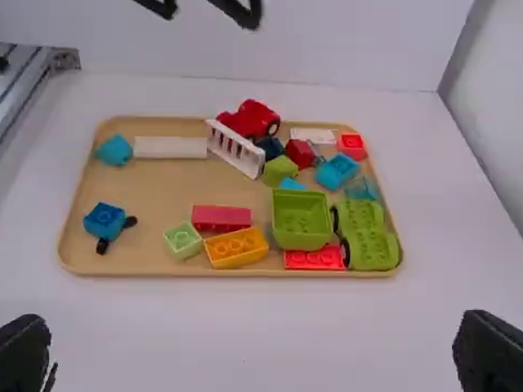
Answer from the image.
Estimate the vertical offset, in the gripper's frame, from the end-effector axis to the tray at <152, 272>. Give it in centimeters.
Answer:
20.6 cm down
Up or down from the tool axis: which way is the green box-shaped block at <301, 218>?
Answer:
Down
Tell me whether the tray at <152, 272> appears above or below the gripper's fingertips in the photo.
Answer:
Above
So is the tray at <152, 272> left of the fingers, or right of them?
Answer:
Left
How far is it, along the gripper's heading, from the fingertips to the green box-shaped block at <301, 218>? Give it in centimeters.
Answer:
About 35.0 cm
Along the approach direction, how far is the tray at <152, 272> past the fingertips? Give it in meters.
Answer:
About 0.285 m
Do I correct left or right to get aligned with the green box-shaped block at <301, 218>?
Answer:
Right
